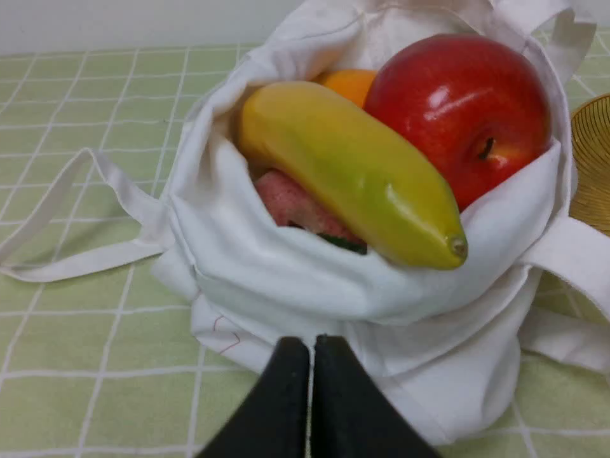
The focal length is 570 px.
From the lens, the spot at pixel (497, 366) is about 23.0 centimeters away.
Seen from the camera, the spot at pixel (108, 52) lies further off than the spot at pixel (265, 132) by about 32.5 centimeters.
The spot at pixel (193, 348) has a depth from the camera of 28.9 centimeters.
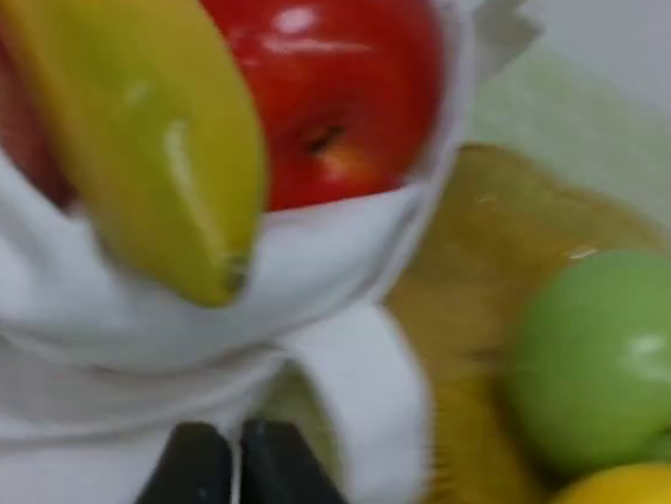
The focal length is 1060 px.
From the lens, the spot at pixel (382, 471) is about 24.5 centimeters away.
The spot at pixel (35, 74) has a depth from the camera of 19.2 centimeters.
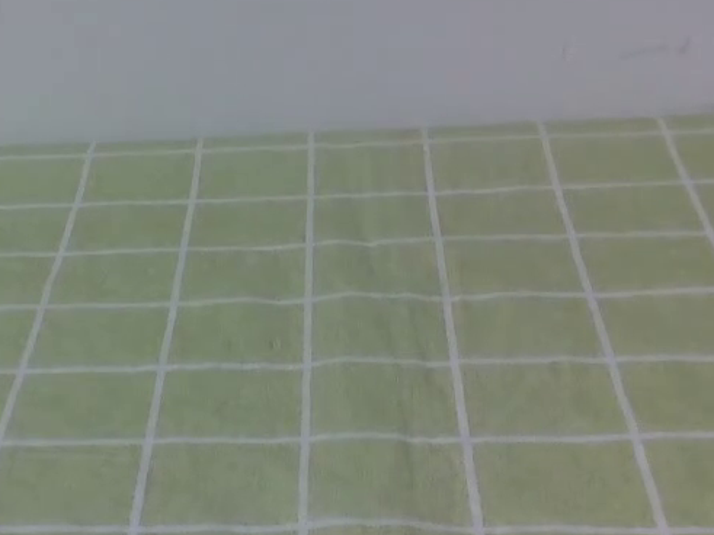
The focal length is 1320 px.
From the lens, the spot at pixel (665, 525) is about 35.6 centimeters away.
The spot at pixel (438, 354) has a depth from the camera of 42.4 centimeters.
